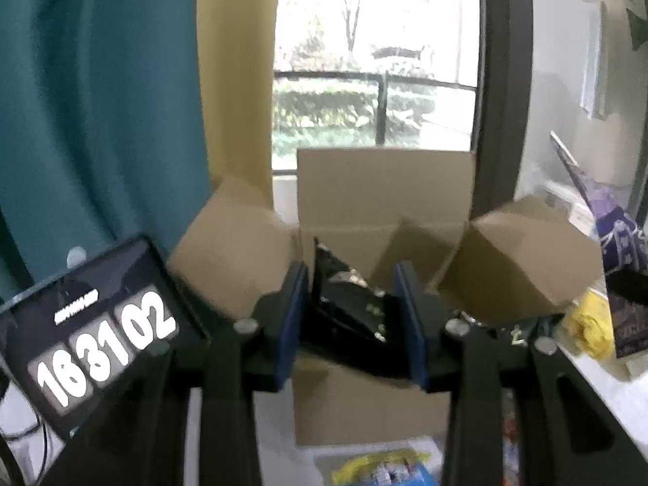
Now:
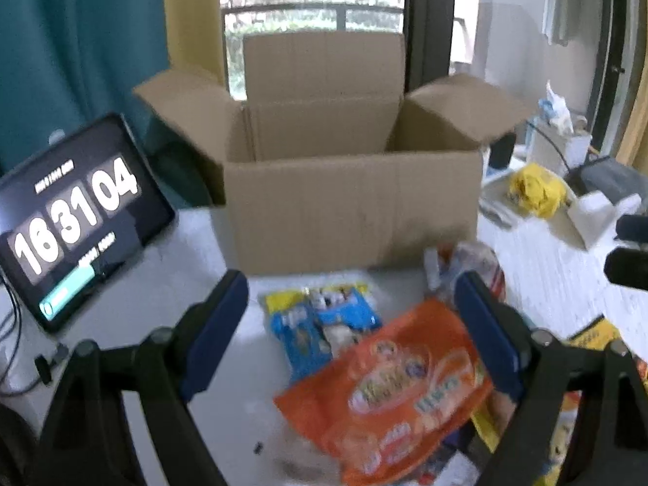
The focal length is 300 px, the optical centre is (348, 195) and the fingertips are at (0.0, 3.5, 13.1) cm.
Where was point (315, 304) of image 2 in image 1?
[381, 480]
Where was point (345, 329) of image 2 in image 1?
out of view
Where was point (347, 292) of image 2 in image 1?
[411, 466]
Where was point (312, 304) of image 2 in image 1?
[378, 481]
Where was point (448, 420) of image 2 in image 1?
out of view
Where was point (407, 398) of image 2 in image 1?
out of view
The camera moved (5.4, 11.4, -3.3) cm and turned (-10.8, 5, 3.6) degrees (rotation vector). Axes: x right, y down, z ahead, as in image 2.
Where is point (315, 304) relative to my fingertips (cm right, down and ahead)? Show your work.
Match in image 1: (381, 480)
Lens distortion: too large to triangulate
Estimated depth ≈ 24.8 cm
Right of the camera ≈ -2.9 cm
Down from the camera ≈ 9.4 cm
Offset = (right, down, depth) - fingertips = (-2.9, 9.4, 24.8) - (0.0, 3.5, 13.1) = (-2.9, 5.9, 11.7) cm
Between the fingers? no
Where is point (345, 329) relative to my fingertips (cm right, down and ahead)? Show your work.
Match in image 1: out of view, so can't triangulate
Estimated depth ≈ 23.3 cm
Right of the camera ≈ -0.3 cm
Down from the camera ≈ 11.2 cm
Offset = (right, down, depth) - fingertips = (-0.3, 11.2, 23.3) - (0.0, 3.5, 13.1) = (-0.3, 7.7, 10.2) cm
Between the fingers? no
